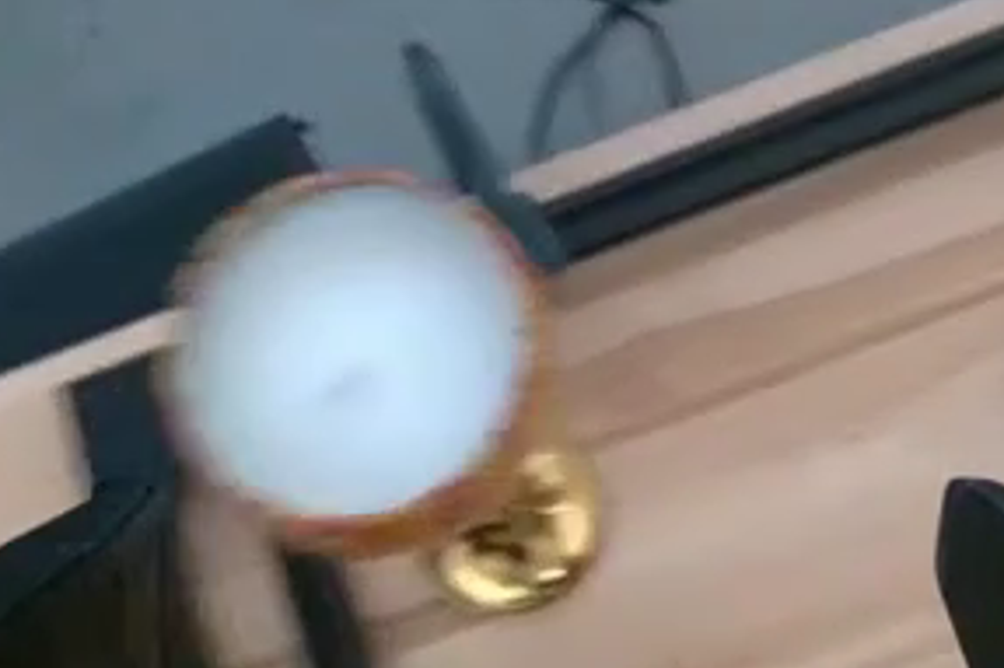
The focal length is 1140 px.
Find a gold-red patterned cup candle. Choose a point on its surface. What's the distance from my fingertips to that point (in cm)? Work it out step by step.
Where the fingertips would meet: at (569, 540), depth ~ 11.0 cm
Gold-red patterned cup candle: at (358, 396), depth ~ 18.1 cm
Ahead = object depth - fingertip depth = 18.1 - 11.0 = 7.1 cm
Right of the fingertips ~ -2.7 cm
Down from the fingertips ~ -1.0 cm
Distance = sqrt(ahead**2 + right**2 + down**2) = sqrt(7.1**2 + (-2.7)**2 + (-1.0)**2) = 7.7 cm
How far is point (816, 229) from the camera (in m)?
0.41
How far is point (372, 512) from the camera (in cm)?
17.1
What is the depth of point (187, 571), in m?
0.40
